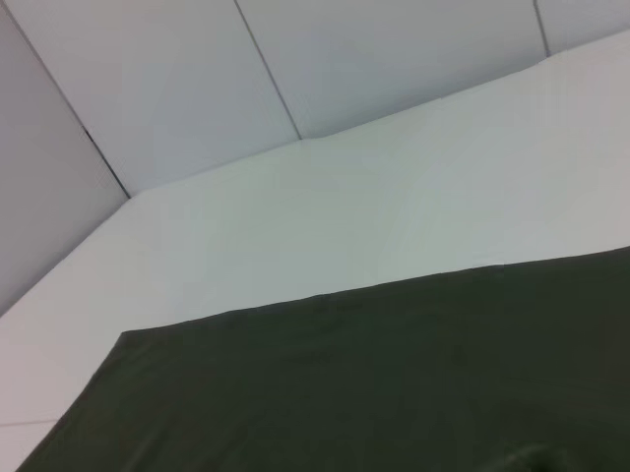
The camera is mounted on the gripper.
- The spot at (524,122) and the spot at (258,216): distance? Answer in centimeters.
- 35.0 centimetres
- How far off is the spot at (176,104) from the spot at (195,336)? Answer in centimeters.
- 56.3 centimetres
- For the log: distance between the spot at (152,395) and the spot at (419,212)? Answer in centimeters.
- 30.6 centimetres
